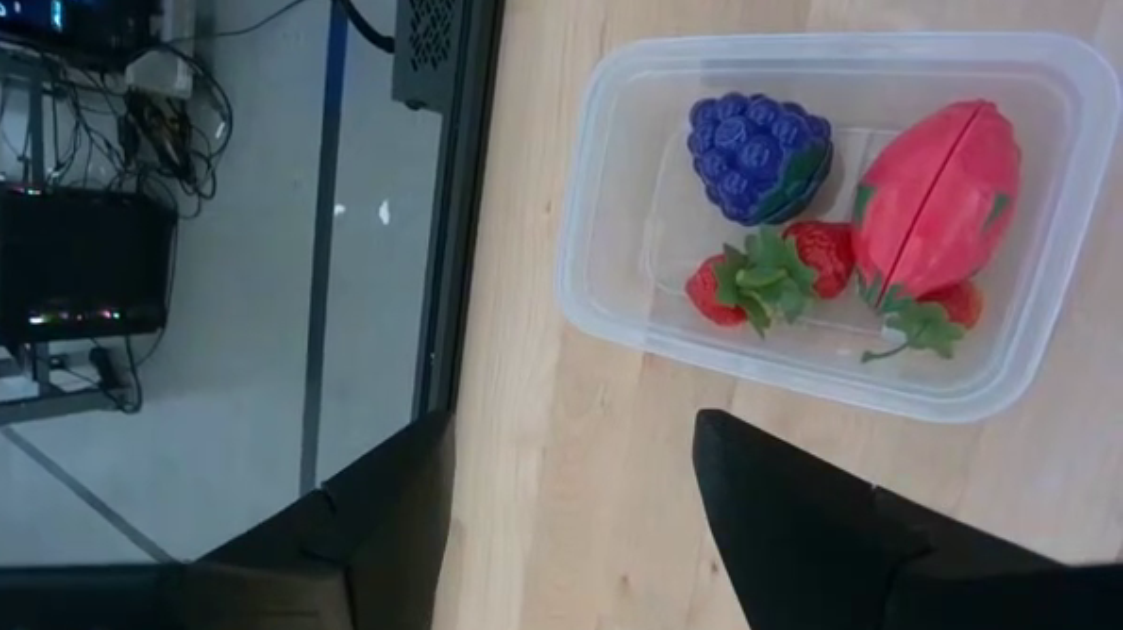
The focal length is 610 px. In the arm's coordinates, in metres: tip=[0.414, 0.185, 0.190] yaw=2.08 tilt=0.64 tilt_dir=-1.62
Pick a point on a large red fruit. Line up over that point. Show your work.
Large red fruit: at (937, 195)
Where the gripper would land: (756, 377)
Offset right in the picture ≈ 0.056 m
Offset up in the picture ≈ 0.061 m
Picture right, in the arm's axes = (cos(yaw), sin(yaw)) = (cos(2.08), sin(2.08)) = (-0.487, 0.873)
Picture up, in the arm's axes = (-sin(yaw), cos(yaw)) = (-0.873, -0.487)
Move = offset right × picture right + offset up × picture up = 0.056 × (-0.487, 0.873) + 0.061 × (-0.873, -0.487) = (-0.081, 0.019) m
Goal = tip + move = (0.414, 0.185) + (-0.081, 0.019) = (0.333, 0.204) m
Length of the move = √((-0.081)² + 0.019²) = 0.083 m
Lined up already (within 0.02 m)? 0.083 ≥ 0.02, so no
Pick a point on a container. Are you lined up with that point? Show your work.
Container: at (642, 229)
Where the gripper would land: (756, 377)
Offset right in the picture ≈ -0.064 m
Offset up in the picture ≈ 0.066 m
Picture right, in the arm's axes = (cos(yaw), sin(yaw)) = (cos(2.08), sin(2.08)) = (-0.487, 0.873)
Picture up, in the arm's axes = (-sin(yaw), cos(yaw)) = (-0.873, -0.487)
Move = offset right × picture right + offset up × picture up = -0.064 × (-0.487, 0.873) + 0.066 × (-0.873, -0.487) = (-0.026, -0.088) m
Goal = tip + move = (0.414, 0.185) + (-0.026, -0.088) = (0.388, 0.097) m
Length of the move = √((-0.026)² + (-0.088)²) = 0.092 m
Lined up (within 0.02 m)? 0.092 ≥ 0.02, so no
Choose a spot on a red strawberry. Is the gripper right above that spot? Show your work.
Red strawberry: at (721, 314)
Where the gripper would land: (756, 377)
Offset right in the picture ≈ -0.019 m
Offset up in the picture ≈ 0.024 m
Picture right, in the arm's axes = (cos(yaw), sin(yaw)) = (cos(2.08), sin(2.08)) = (-0.487, 0.873)
Picture up, in the arm's axes = (-sin(yaw), cos(yaw)) = (-0.873, -0.487)
Move = offset right × picture right + offset up × picture up = -0.019 × (-0.487, 0.873) + 0.024 × (-0.873, -0.487) = (-0.012, -0.028) m
Goal = tip + move = (0.414, 0.185) + (-0.012, -0.028) = (0.402, 0.157) m
Length of the move = √((-0.012)² + (-0.028)²) = 0.030 m
Lined up (within 0.02 m)? 0.030 ≥ 0.02, so no
